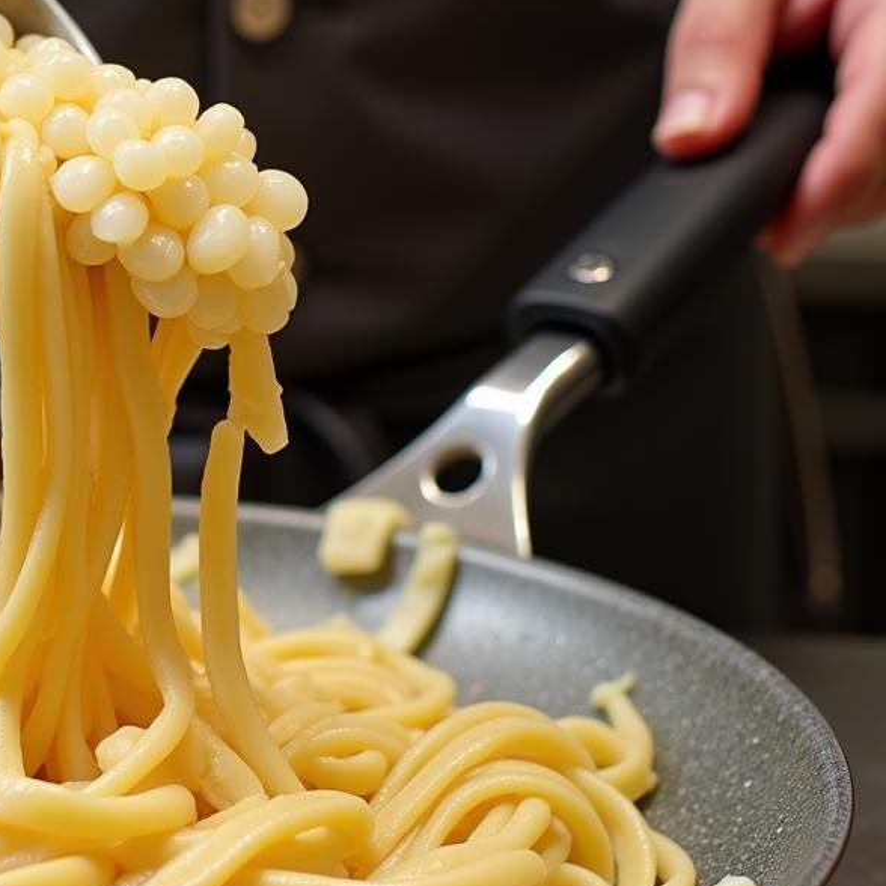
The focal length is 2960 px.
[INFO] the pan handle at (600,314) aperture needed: 3.0 cm
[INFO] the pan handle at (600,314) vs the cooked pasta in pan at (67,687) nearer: the cooked pasta in pan
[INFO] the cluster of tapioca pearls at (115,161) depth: 52.3 cm
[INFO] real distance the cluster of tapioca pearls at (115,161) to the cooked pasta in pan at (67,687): 10.3 cm
